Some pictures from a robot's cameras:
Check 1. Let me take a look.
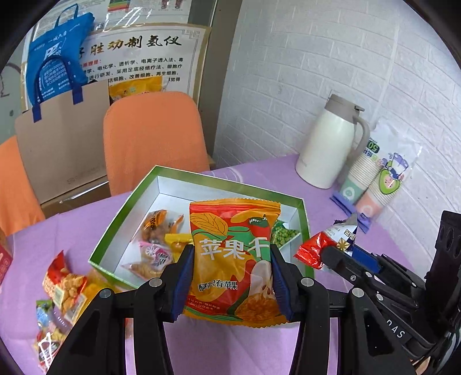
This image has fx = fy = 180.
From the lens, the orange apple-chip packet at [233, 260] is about 102 millimetres away.
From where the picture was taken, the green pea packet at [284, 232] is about 273 millimetres away.
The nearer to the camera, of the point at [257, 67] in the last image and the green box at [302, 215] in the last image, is the green box at [302, 215] in the last image.
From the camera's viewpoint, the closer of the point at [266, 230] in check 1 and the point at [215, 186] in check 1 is the point at [266, 230] in check 1.
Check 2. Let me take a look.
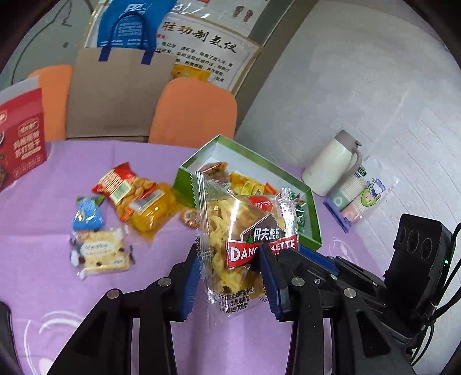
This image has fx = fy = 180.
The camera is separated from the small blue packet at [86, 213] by 185 millimetres.
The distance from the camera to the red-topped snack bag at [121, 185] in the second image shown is 231 millimetres.
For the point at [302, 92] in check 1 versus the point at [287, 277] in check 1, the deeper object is the point at [302, 92] in check 1.
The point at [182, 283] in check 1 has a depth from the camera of 83 millimetres.
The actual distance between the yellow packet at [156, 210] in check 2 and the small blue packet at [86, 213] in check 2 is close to 105 millimetres.
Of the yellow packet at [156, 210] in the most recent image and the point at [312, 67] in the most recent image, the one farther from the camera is the point at [312, 67] in the most recent image.
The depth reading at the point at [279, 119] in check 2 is 856 millimetres.
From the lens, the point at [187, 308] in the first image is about 94 millimetres away.
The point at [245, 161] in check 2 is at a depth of 446 millimetres.
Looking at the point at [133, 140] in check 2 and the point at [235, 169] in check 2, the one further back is the point at [133, 140] in check 2.
